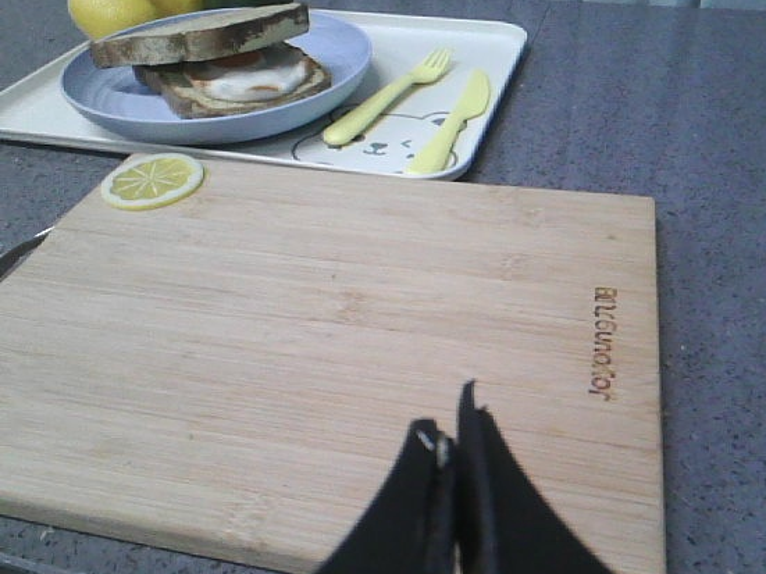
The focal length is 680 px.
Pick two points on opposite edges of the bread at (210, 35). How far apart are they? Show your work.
Physical size ≈ 16.2 cm
Opposite edges: (92, 55), (307, 19)
Size in the image = √((307 - 92)² + (55 - 19)²) = 218 px
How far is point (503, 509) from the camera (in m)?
0.082
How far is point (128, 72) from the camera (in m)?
0.537
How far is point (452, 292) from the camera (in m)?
0.330
